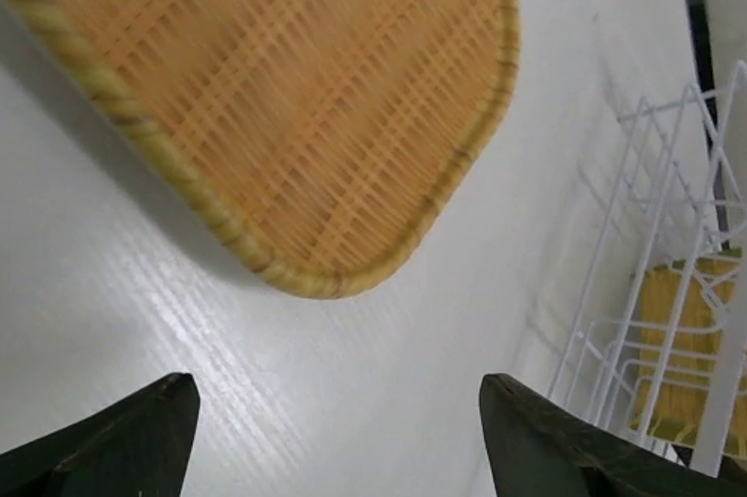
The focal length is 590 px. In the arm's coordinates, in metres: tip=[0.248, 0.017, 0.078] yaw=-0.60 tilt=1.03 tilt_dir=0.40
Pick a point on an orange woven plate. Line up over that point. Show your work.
Orange woven plate: at (315, 94)
Where the gripper would land: (196, 352)
Gap right in the picture ≈ 0.046 m
Gap up in the picture ≈ 0.094 m
Picture right, in the arm's axes = (cos(yaw), sin(yaw)) = (cos(-0.60), sin(-0.60)) = (0.825, -0.565)
Picture up, in the arm's axes = (-sin(yaw), cos(yaw)) = (0.565, 0.825)
Move = gap right · picture right + gap up · picture up = 0.046 · (0.825, -0.565) + 0.094 · (0.565, 0.825) = (0.091, 0.052) m
Goal = tip + move = (0.248, 0.017) + (0.091, 0.052) = (0.339, 0.069) m
Length of the move = √(0.091² + 0.052²) = 0.105 m
Lined up before the move (within 0.02 m)? 0.105 ≥ 0.02, so no
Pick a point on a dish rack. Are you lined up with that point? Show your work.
Dish rack: at (647, 205)
Where the gripper would land: (196, 352)
Gap right in the picture ≈ 0.385 m
Gap up in the picture ≈ 0.078 m
Picture right, in the arm's axes = (cos(yaw), sin(yaw)) = (cos(-0.60), sin(-0.60)) = (0.825, -0.565)
Picture up, in the arm's axes = (-sin(yaw), cos(yaw)) = (0.565, 0.825)
Move = gap right · picture right + gap up · picture up = 0.385 · (0.825, -0.565) + 0.078 · (0.565, 0.825) = (0.362, -0.153) m
Goal = tip + move = (0.248, 0.017) + (0.362, -0.153) = (0.610, -0.136) m
Length of the move = √(0.362² + (-0.153)²) = 0.393 m
Lined up (within 0.02 m)? 0.393 ≥ 0.02, so no
